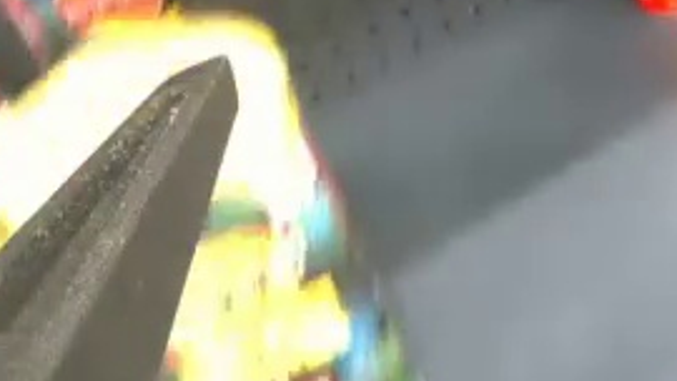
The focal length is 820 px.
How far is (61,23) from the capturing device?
1.206ft

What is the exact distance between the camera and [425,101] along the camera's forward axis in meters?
0.507

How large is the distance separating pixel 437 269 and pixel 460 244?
1.9 cm

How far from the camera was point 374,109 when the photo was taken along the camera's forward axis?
20.26 inches

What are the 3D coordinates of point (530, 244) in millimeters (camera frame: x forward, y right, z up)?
(406, 97, -27)

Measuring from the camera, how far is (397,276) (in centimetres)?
41.8

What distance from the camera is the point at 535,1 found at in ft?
1.790

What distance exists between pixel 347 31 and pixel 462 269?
7.01 inches

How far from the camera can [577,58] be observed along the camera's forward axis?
0.495 meters

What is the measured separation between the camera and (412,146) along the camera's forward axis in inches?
18.94

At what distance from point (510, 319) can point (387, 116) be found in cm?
17.3

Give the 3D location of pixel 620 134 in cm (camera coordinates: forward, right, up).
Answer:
(44.2, 15.9, 3.1)

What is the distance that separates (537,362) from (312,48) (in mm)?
241

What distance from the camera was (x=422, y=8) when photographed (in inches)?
20.41

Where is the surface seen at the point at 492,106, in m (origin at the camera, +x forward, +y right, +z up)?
(0.487, 0.094, 0.051)

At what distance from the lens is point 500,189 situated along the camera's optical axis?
0.439m
